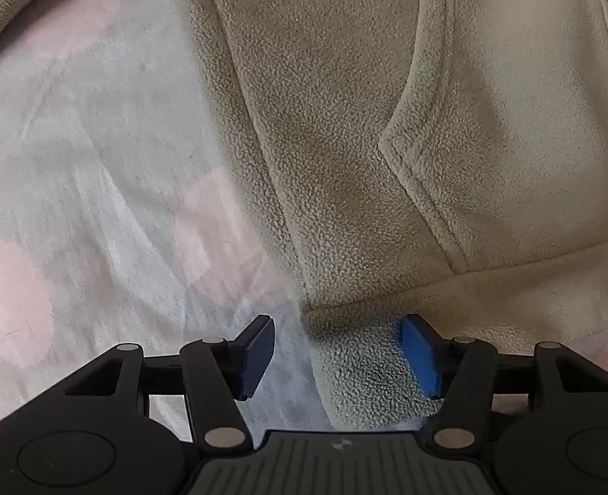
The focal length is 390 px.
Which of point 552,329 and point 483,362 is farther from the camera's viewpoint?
point 552,329

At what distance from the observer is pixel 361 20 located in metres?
0.174

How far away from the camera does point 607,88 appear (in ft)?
0.561

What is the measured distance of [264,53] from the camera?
6.64 inches

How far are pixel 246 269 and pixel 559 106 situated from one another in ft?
0.617

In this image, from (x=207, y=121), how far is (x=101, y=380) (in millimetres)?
127

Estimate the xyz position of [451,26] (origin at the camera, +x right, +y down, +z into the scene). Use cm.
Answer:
(7.7, -11.8, 17.4)

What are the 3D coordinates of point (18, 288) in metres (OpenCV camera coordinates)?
(-0.163, 0.025, 0.178)

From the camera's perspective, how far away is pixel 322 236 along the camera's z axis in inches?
6.19

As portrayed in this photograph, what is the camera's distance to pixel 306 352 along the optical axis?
18.5 centimetres

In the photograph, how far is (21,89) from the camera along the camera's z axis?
0.586 ft

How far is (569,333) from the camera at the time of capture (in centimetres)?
16.9

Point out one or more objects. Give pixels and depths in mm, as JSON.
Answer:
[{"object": "beige fleece hoodie", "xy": [443, 90], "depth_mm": 173}, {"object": "bed", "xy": [51, 222], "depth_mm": 180}]

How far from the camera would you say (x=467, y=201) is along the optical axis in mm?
171

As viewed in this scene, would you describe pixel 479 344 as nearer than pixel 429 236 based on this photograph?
Yes

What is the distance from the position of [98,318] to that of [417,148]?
0.178 meters
